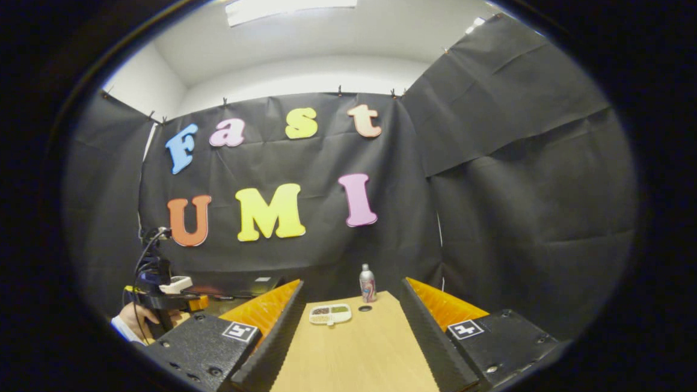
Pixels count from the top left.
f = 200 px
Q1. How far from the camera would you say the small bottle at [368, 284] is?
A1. 71.7 centimeters

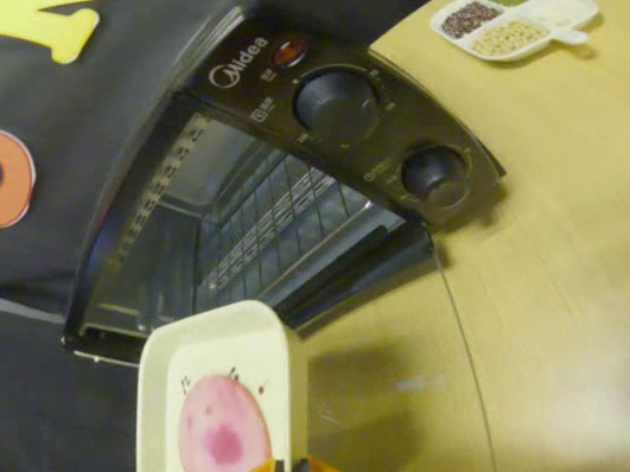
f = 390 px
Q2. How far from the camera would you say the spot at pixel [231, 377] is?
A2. 17.5 centimeters

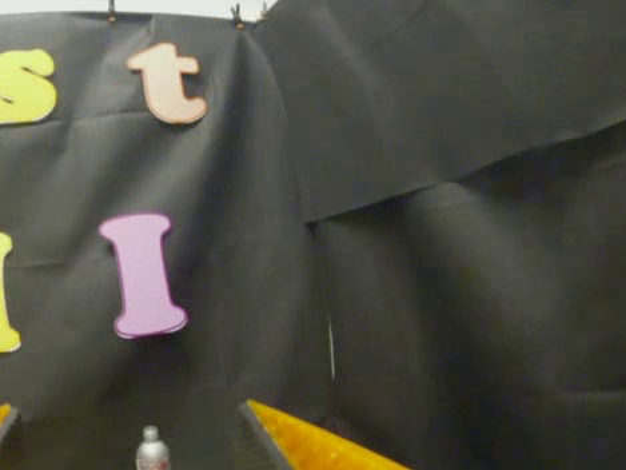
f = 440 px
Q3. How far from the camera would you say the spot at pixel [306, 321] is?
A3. 105.2 centimeters

